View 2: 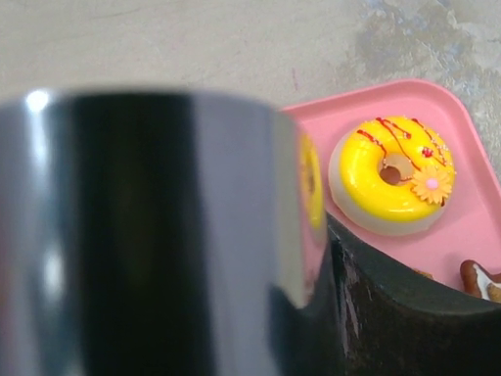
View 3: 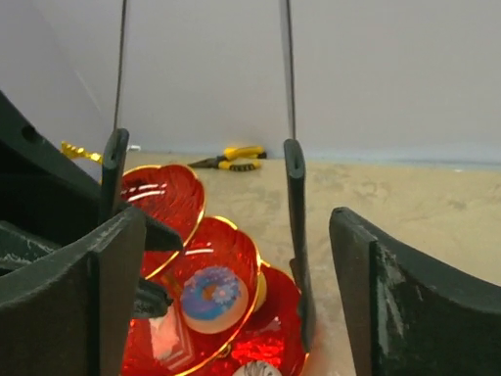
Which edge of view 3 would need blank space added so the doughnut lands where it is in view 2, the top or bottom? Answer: bottom
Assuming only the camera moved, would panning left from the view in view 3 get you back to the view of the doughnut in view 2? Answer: yes
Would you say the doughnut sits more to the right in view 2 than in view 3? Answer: yes
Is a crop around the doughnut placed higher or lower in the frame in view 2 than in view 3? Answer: higher
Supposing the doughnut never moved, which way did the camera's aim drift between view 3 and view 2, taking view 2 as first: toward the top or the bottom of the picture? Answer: the top
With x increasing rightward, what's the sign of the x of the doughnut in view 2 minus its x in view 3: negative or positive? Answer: positive
